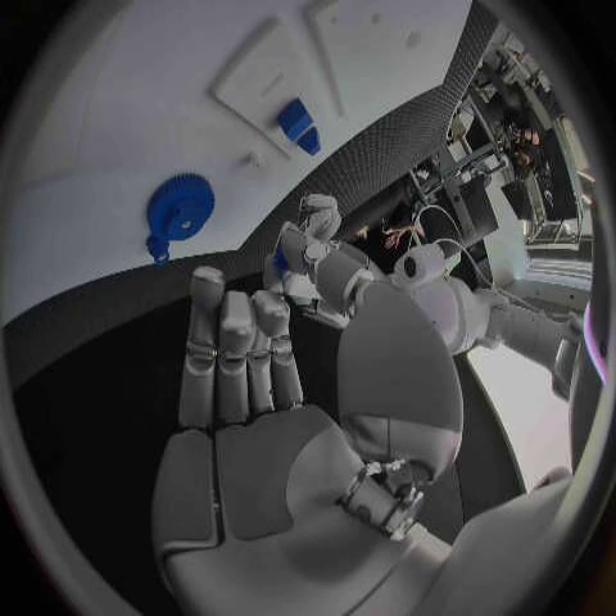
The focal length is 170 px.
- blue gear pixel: <177, 212>
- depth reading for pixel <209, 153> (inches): 4.0
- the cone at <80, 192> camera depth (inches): Not found
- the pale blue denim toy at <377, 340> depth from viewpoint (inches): No pale blue denim toy in this image
